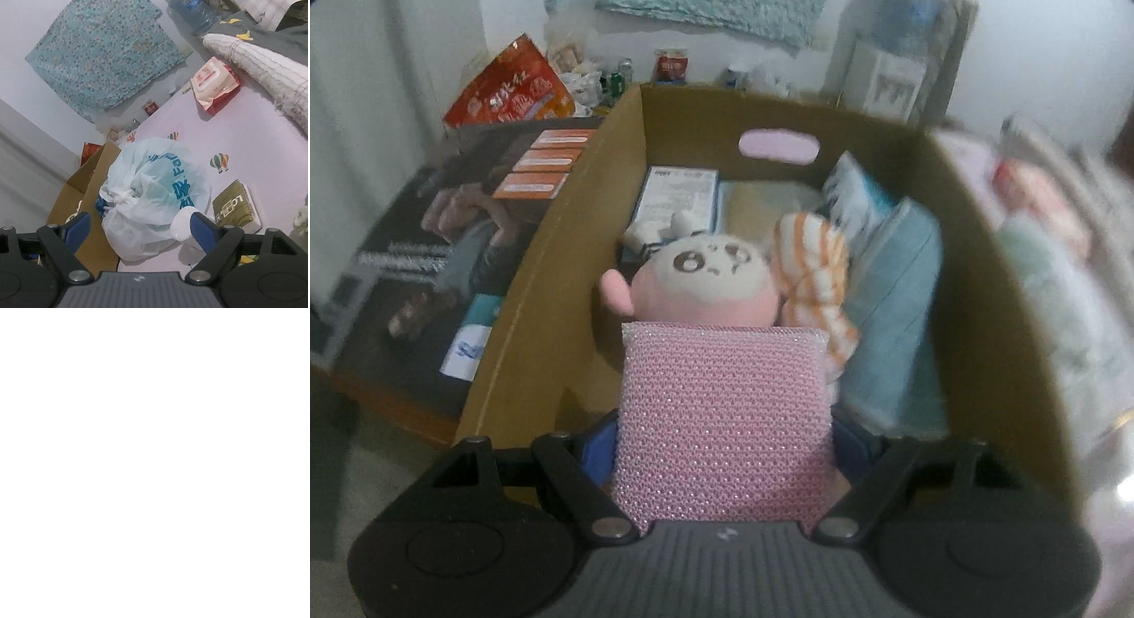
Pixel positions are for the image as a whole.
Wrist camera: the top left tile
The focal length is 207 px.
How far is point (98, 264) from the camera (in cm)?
37.1
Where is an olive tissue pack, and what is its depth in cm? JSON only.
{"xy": [237, 205], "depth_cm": 22.6}
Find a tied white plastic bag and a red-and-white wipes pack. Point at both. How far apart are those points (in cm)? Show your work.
Tied white plastic bag: at (150, 197), depth ≈ 31.6 cm
Red-and-white wipes pack: at (216, 79), depth ≈ 42.8 cm
Offset in the image plane ≈ 29.9 cm
Depth offset = 42.8 - 31.6 = 11.2 cm
Total distance = √(offset in the image plane² + depth offset²) = √(29.9² + 11.2²) = 31.9 cm
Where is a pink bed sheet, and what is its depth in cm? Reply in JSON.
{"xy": [260, 143], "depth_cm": 28.0}
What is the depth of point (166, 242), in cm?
32.1
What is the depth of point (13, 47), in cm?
164.3
